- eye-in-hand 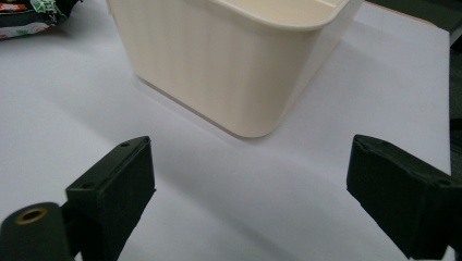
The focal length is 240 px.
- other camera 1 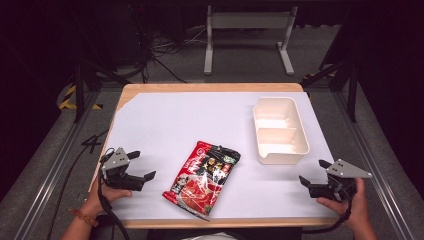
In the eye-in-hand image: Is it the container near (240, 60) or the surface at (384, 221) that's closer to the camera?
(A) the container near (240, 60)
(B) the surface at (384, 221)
B
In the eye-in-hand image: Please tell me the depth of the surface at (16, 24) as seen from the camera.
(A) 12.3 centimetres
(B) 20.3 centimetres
B
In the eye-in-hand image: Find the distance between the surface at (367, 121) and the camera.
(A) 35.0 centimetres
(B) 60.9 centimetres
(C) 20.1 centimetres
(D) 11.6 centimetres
C
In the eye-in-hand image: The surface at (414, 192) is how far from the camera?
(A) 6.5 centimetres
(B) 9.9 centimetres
A
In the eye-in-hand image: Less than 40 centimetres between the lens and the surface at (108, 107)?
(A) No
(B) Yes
B
